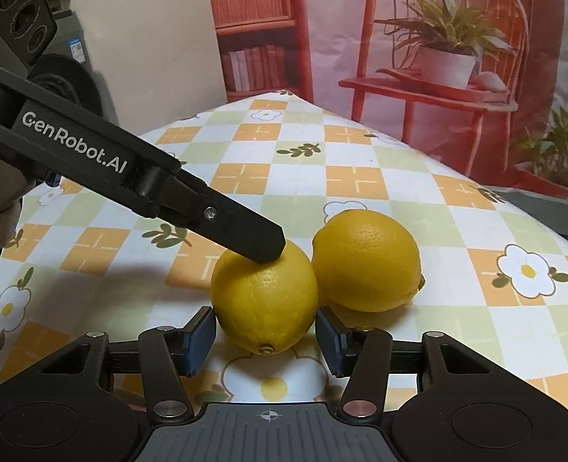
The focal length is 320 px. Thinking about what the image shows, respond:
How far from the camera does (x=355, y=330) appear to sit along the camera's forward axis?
10.4 cm

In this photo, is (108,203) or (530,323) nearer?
(530,323)

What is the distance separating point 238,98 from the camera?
2.408 ft

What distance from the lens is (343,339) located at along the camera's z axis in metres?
0.103

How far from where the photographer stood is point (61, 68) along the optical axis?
0.805 m

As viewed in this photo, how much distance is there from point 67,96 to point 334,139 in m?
1.066

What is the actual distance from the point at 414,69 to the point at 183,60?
755 millimetres

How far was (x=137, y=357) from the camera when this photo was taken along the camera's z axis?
84 millimetres

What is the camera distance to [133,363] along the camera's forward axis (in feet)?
0.274

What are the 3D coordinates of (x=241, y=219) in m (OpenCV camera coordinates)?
(-0.017, -0.005, 0.126)

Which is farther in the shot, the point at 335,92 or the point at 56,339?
the point at 335,92

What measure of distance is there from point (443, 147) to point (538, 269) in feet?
2.031

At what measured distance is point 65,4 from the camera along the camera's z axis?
784mm

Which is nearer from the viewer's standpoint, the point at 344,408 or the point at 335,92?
the point at 344,408

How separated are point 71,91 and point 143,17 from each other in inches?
14.53

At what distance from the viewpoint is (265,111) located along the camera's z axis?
17.67 inches

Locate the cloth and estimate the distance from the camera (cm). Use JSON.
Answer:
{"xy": [517, 325], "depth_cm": 16.4}

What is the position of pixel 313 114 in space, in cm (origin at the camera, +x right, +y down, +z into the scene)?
(4.2, -16.5, 43.6)
